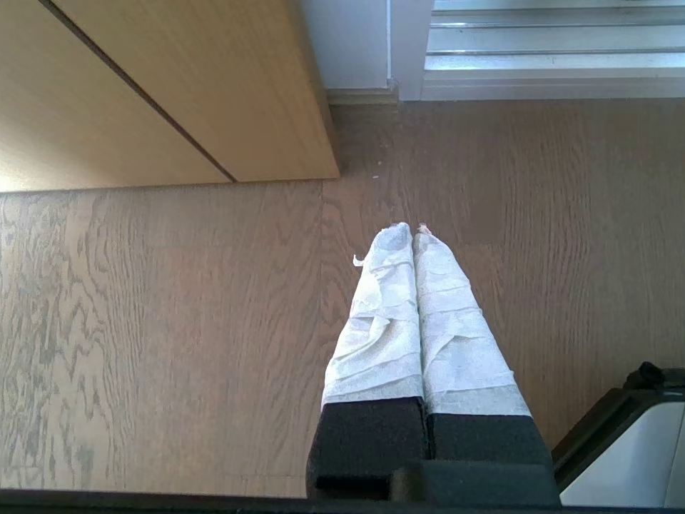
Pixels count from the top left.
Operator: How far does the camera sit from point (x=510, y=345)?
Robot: 62.7 cm
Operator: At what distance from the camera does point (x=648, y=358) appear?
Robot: 60.8 cm
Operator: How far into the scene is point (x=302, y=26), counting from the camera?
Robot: 38.2 cm
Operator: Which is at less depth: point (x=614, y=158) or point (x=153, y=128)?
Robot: point (x=153, y=128)
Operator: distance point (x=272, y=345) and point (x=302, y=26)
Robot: 41.6 cm
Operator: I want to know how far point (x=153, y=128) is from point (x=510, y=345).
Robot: 51.8 cm
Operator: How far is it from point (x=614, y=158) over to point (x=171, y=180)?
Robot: 63.7 cm
